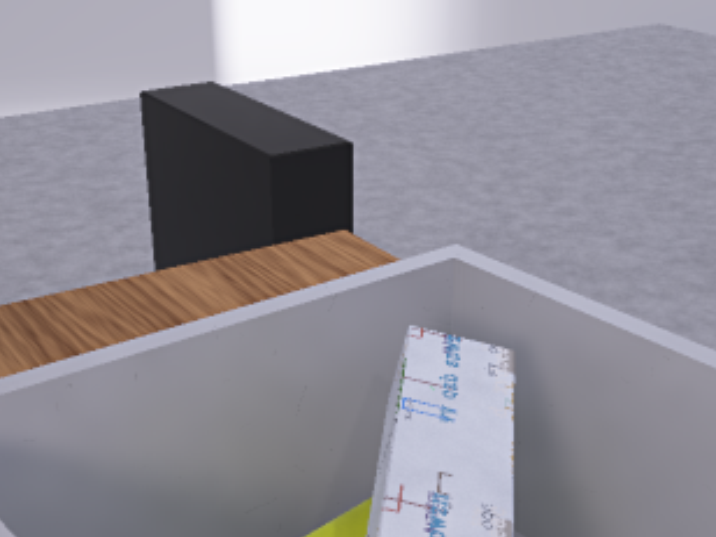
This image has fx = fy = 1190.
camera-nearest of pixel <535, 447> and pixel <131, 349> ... pixel <131, 349>
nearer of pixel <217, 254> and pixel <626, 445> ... pixel <626, 445>
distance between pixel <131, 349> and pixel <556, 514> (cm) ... 19.6
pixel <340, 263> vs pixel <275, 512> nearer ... pixel <275, 512>
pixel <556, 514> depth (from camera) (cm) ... 50.2
